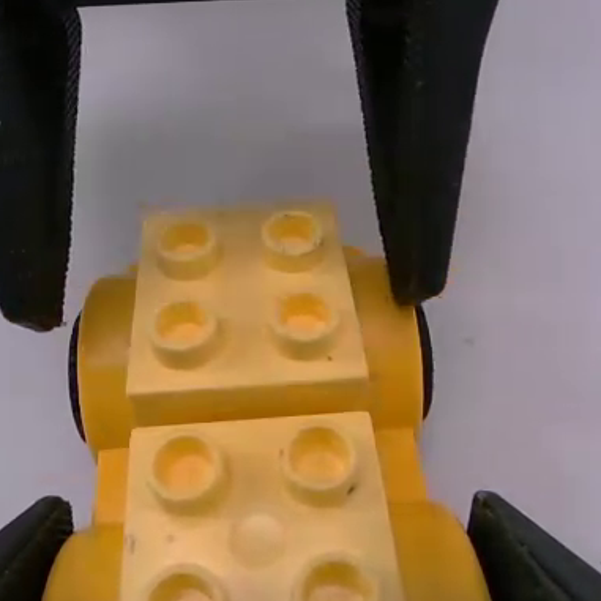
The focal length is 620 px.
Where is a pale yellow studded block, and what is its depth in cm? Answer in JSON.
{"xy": [246, 327], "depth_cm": 8.6}
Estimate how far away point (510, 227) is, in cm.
15.4
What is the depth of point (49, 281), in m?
0.089
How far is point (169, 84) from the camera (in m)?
0.199
